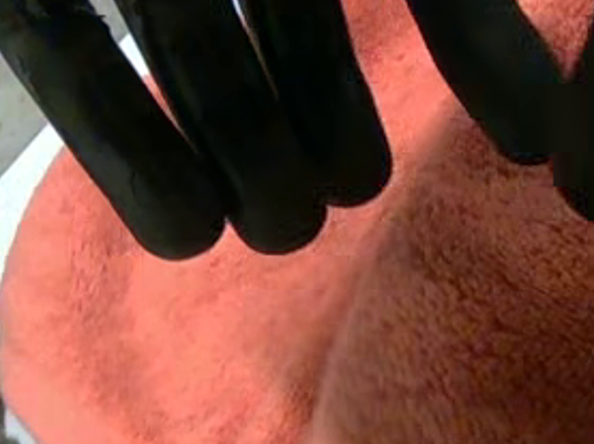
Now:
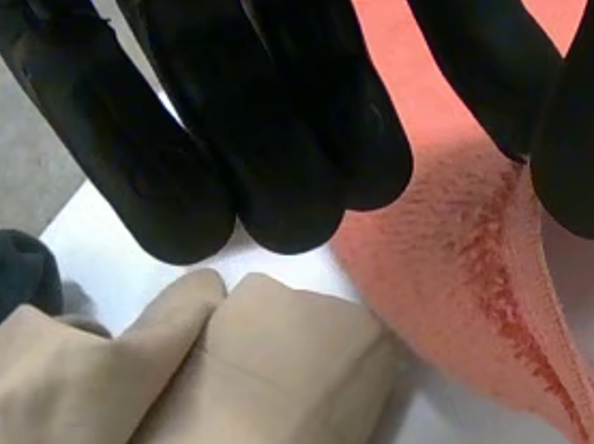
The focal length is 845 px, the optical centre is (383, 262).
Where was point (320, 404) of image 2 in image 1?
out of view
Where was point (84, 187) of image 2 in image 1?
out of view
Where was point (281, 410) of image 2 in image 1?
out of view
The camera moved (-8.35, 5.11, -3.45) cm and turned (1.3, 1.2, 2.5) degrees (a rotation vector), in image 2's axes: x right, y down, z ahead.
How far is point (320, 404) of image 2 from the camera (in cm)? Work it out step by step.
Match in image 1: out of view, so can't triangulate
Depth ≈ 22.2 cm
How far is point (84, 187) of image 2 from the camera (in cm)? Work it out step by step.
Match in image 1: out of view, so can't triangulate
Depth ≈ 60.5 cm
